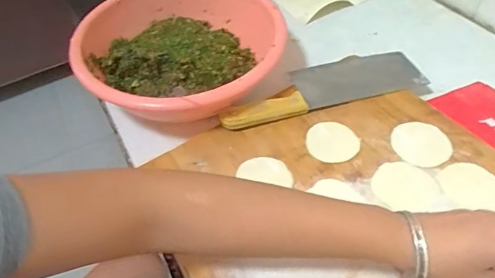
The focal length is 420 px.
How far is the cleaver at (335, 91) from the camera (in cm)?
57.5
